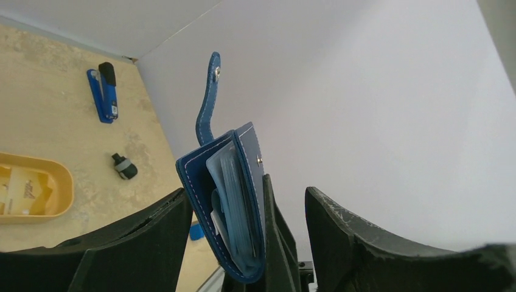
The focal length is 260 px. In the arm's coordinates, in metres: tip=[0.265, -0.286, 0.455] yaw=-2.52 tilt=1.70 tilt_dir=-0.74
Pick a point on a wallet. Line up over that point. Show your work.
Wallet: pixel (234, 201)
Spot straight below the gripper: below the image
Offset right in the image ≈ -0.011 m
Offset up in the image ≈ -0.018 m (measured in the arm's xy plane; from this camera angle, the point appears above the landing spot)
Image right, in the arm's axes = (cos(yaw), sin(yaw)) = (cos(-2.52), sin(-2.52)) = (-0.813, -0.582)
Image up, in the arm's axes = (-sin(yaw), cos(yaw)) = (0.582, -0.813)
Move = offset right × image right + offset up × image up = -0.011 × (-0.813, -0.582) + (-0.018) × (0.582, -0.813) = (-0.002, 0.021) m
New position = tip + move = (0.265, -0.286) + (-0.002, 0.021) = (0.263, -0.265) m
Length of the move = √((-0.002)² + 0.021²) = 0.021 m
Lined up before the move (within 0.02 m)? 0.021 ≥ 0.02, so no
